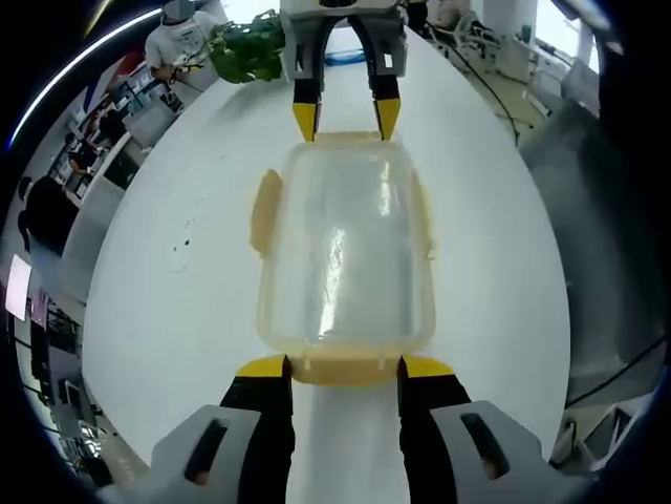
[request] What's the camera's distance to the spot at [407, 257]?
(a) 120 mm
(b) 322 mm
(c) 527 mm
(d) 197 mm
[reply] (d)
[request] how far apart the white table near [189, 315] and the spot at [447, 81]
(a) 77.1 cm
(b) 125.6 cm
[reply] (a)
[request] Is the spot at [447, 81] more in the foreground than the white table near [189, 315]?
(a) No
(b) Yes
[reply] (a)
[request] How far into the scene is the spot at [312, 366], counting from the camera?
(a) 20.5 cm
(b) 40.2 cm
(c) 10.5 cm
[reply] (c)
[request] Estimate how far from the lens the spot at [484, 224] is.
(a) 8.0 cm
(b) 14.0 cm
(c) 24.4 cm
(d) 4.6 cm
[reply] (c)
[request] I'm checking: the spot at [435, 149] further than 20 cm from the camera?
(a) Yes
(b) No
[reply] (a)
